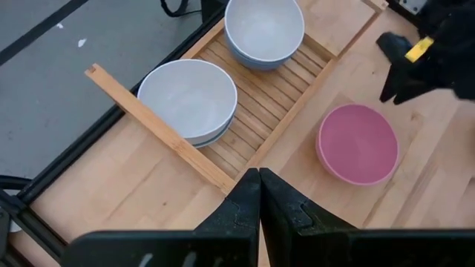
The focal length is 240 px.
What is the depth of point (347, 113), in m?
0.465
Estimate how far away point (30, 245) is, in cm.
39.6
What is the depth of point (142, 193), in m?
0.437
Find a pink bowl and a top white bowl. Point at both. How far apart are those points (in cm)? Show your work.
Pink bowl: at (357, 147), depth ≈ 48.2 cm
Top white bowl: at (264, 24), depth ≈ 45.7 cm
Gap in the image plane ≈ 30.2 cm
Depth gap = 48.2 - 45.7 = 2.5 cm
Distance = sqrt(gap in the image plane^2 + depth gap^2) = sqrt(30.2^2 + 2.5^2) = 30.3 cm
